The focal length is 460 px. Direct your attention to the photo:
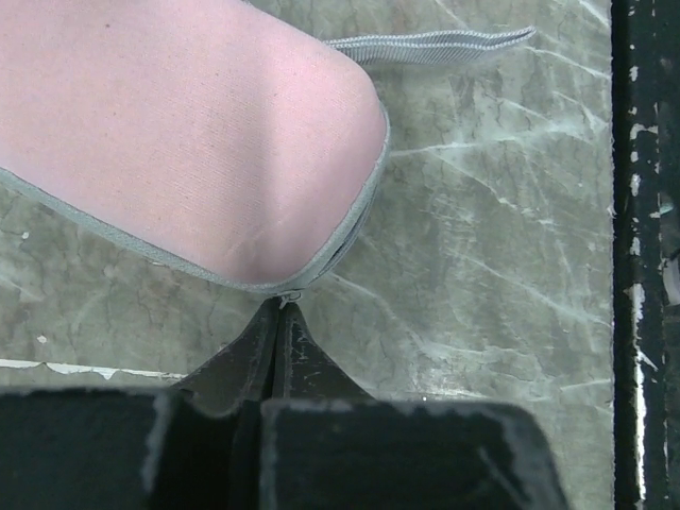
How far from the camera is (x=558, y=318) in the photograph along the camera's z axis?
0.534 feet

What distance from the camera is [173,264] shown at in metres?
0.118

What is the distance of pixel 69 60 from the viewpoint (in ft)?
0.347

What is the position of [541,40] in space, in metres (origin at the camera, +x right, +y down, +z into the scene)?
(0.074, -0.080, 0.176)

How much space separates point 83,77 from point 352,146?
0.068 metres

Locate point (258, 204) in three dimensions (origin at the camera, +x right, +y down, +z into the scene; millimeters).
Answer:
(-20, -12, 110)

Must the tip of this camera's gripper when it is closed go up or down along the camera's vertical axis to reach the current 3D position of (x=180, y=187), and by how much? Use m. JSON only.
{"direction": "up", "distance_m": 0.035}

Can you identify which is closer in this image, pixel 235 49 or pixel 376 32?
pixel 235 49

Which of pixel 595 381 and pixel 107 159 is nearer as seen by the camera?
pixel 107 159

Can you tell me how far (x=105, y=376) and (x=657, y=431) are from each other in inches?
7.26

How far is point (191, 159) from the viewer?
10.8cm

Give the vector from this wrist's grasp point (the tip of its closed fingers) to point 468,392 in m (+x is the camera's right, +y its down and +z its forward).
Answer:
(0.061, 0.028, 0.008)

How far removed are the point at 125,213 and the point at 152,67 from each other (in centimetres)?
3.6

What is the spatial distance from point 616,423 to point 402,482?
162mm

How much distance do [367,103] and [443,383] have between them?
0.094 meters

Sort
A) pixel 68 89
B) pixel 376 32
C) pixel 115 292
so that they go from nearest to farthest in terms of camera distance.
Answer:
pixel 68 89, pixel 115 292, pixel 376 32

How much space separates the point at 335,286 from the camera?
0.157 metres

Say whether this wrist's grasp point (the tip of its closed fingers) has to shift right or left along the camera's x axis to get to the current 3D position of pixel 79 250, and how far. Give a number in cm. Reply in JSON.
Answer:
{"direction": "left", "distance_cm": 7.1}

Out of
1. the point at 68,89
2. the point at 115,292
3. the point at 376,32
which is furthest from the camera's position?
the point at 376,32

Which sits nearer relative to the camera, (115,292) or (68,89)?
(68,89)

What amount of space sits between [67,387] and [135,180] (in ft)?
0.272

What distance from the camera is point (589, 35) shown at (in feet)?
0.585

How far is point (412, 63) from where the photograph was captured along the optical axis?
170 mm

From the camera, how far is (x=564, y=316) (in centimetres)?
16.3

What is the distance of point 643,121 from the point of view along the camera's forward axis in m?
0.175

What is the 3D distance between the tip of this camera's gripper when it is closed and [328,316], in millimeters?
16

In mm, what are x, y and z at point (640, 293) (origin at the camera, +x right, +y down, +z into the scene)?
(103, 13, 166)
